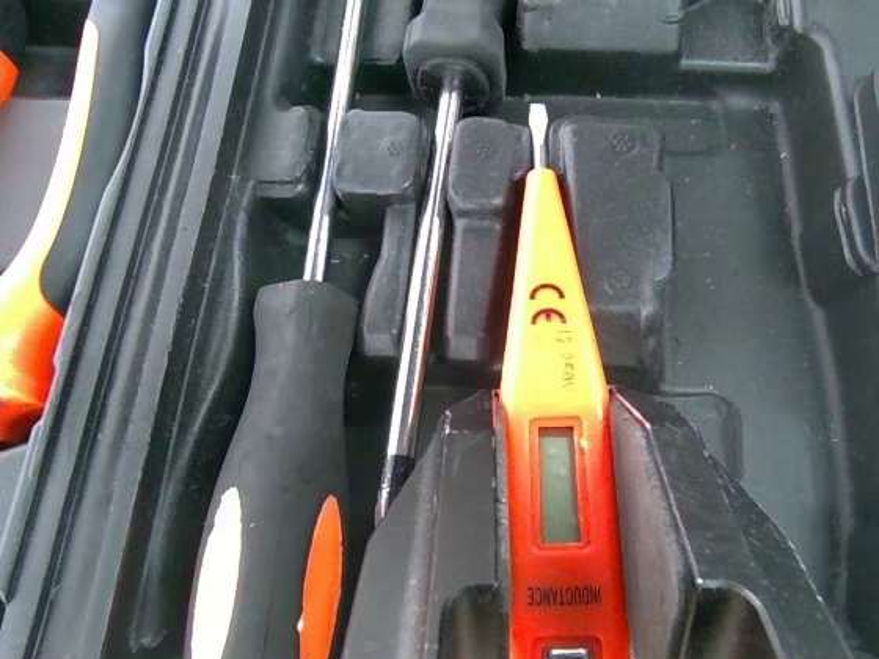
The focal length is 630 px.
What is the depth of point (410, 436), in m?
0.110
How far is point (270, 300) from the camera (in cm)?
11.5
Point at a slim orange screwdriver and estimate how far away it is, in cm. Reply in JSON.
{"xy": [570, 639], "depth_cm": 8.0}
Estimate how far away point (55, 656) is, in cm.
9.9
